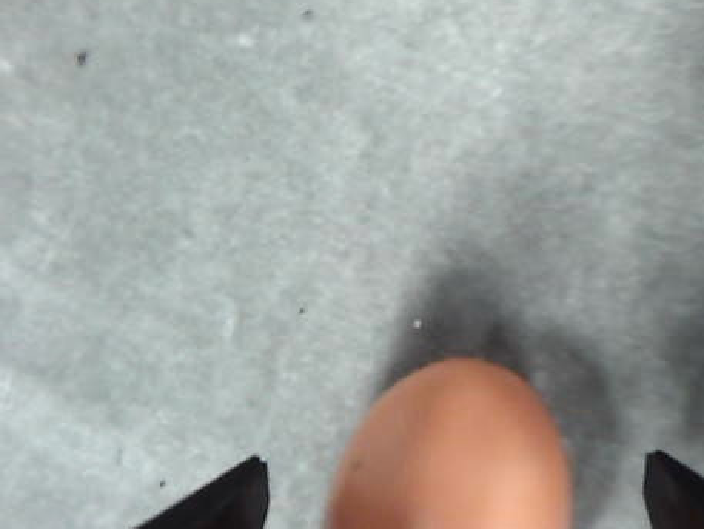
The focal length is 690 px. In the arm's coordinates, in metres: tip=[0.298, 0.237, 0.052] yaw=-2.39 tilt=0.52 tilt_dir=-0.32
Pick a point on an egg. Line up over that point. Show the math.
Egg: at (447, 520)
Going straight down, the gripper lands at: (461, 476)
Error right in the picture ≈ 0.001 m
Error up in the picture ≈ -0.005 m
Picture right, in the arm's axes = (cos(yaw), sin(yaw)) = (cos(-2.39), sin(-2.39)) = (-0.731, -0.683)
Picture up, in the arm's axes = (-sin(yaw), cos(yaw)) = (0.683, -0.731)
Move = error right × picture right + error up × picture up = 0.001 × (-0.731, -0.683) + (-0.005) × (0.683, -0.731) = (-0.004, 0.003) m
Goal = tip + move = (0.298, 0.237) + (-0.004, 0.003) = (0.294, 0.240) m
Distance to move = √((-0.004)² + 0.003²) = 0.005 m
Lined up before the move (within 0.02 m)? 0.005 < 0.02, so yes
